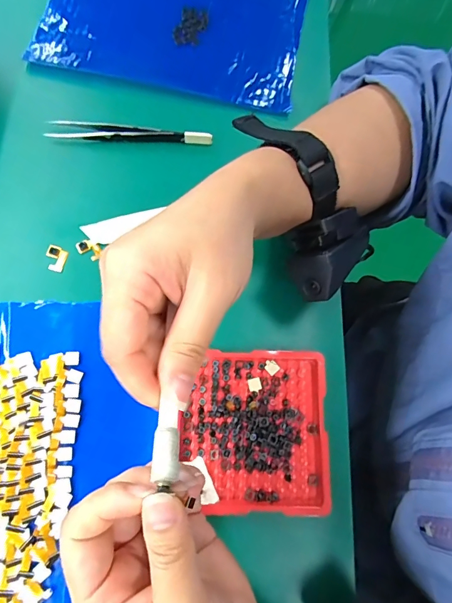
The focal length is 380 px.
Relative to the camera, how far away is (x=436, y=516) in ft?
0.741

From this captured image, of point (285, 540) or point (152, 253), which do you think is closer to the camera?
point (152, 253)

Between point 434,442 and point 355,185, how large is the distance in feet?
0.555

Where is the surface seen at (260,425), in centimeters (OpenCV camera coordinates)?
(2.3, 8.2, 24.8)

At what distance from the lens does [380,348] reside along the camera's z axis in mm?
355

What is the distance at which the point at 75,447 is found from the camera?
0.245 meters

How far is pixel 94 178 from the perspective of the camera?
29.4 centimetres

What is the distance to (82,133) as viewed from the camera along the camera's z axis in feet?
0.972

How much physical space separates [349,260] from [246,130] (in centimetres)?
10.2

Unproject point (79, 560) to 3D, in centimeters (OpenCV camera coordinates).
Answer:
(-5.8, 10.2, 14.9)

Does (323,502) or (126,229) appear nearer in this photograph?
(323,502)

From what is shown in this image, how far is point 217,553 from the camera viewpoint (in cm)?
19.1

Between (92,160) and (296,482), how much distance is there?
277mm

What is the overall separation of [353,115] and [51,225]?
22.5cm

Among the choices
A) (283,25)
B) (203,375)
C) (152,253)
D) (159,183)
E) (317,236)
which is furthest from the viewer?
(283,25)

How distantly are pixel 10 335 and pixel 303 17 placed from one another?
36.4 cm

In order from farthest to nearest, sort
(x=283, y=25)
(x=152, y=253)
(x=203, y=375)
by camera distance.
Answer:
(x=283, y=25), (x=203, y=375), (x=152, y=253)

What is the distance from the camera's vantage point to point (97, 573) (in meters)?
0.151

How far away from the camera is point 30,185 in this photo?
0.291m

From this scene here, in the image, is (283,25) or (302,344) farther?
(283,25)

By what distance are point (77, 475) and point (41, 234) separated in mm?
169

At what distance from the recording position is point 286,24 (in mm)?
352

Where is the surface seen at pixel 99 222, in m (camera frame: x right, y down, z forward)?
(-0.094, -0.058, 0.281)
